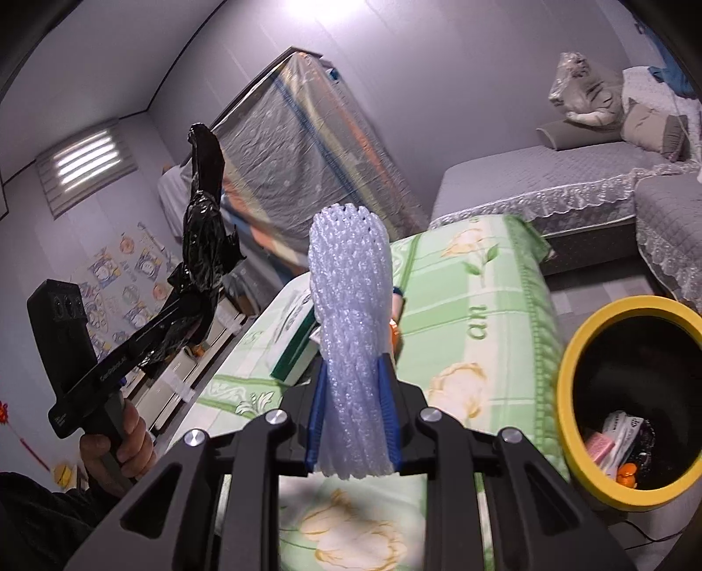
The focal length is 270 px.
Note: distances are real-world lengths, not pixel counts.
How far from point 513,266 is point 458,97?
65.76 inches

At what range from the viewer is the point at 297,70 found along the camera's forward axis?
1.108 m

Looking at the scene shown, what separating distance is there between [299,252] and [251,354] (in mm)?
1409

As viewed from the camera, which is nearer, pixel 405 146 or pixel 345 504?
pixel 345 504

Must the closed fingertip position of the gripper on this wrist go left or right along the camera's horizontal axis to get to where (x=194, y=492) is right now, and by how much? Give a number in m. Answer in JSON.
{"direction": "left", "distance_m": 0.040}

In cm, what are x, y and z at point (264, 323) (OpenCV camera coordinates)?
(-24.4, 6.8, 73.4)

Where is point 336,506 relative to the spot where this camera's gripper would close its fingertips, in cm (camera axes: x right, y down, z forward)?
(-1.6, 17.1, 8.3)

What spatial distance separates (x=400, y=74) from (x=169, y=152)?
272.8 centimetres

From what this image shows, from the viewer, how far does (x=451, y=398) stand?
0.842 ft

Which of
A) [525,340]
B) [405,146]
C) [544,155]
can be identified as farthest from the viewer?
[405,146]

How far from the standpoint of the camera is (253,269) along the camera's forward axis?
2231 millimetres

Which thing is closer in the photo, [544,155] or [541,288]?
[541,288]

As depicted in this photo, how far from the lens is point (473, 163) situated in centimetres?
150.6

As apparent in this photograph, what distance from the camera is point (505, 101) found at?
1.205 metres

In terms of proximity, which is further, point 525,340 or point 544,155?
point 544,155

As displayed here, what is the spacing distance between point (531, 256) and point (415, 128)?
160.5 centimetres

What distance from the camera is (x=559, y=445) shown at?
0.558ft

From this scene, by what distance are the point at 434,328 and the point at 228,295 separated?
8.645ft

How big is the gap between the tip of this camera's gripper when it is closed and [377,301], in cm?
3.7

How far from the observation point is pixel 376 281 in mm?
137

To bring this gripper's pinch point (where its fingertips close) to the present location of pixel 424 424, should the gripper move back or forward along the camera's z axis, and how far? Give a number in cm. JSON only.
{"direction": "back", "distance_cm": 5.4}

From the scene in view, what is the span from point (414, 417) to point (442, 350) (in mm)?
260

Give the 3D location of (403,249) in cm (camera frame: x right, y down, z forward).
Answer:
(12.3, -11.6, 62.3)

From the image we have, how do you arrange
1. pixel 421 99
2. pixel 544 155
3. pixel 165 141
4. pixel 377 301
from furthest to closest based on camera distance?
pixel 165 141 → pixel 421 99 → pixel 544 155 → pixel 377 301

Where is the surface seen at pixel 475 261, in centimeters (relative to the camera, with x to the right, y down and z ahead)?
(21.3, -6.5, 42.6)

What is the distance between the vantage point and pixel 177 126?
2.094 metres

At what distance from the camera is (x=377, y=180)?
1.442 meters
